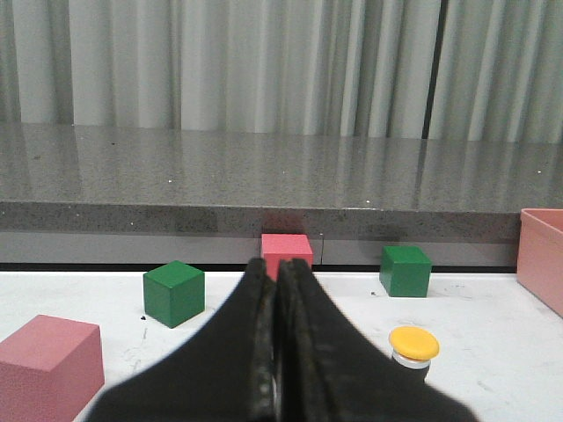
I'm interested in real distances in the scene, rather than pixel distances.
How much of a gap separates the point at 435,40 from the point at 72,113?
0.982m

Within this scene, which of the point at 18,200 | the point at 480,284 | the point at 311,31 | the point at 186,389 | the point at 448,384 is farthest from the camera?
the point at 311,31

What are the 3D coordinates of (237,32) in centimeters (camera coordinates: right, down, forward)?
(-11.7, -41.0, 112.2)

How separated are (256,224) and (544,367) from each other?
35.3 centimetres

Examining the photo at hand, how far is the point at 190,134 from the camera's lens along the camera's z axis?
3.540 feet

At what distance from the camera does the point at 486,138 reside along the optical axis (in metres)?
1.257

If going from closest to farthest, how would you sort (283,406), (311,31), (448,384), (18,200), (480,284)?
(283,406) → (448,384) → (18,200) → (480,284) → (311,31)

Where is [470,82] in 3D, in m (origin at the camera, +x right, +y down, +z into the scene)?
(0.522, -0.303, 1.206)

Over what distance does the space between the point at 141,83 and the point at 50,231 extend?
2.155ft

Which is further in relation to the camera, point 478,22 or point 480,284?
point 478,22

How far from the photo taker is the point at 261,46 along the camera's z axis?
110.6cm

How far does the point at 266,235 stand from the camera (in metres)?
0.564

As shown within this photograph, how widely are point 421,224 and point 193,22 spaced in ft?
2.586

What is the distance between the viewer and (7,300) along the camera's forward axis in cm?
49.8

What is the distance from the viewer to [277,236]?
0.562m

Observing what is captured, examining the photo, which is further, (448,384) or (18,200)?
(18,200)

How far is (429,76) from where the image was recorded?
3.872ft

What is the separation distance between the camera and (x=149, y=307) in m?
0.477

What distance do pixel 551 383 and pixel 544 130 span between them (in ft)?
3.510

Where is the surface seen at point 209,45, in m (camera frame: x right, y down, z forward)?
(-0.185, -0.374, 1.109)

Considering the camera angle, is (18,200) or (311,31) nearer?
(18,200)

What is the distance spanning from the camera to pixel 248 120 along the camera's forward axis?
1189 mm

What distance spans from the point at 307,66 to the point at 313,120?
0.473 ft
